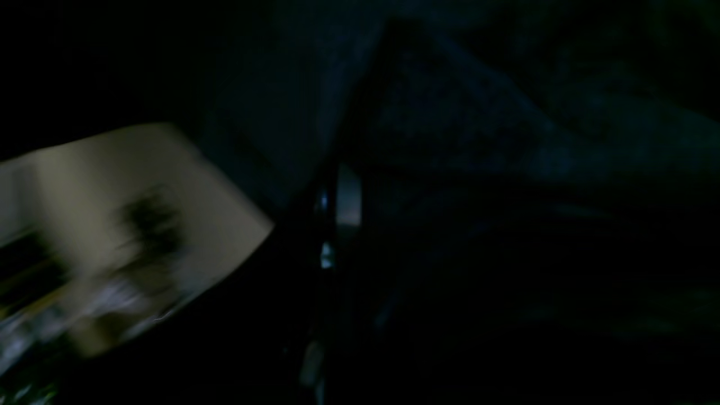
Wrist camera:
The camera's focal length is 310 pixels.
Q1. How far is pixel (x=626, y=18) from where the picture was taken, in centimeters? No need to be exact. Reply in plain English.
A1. The distance from the camera to pixel (x=626, y=18) is 9 cm.

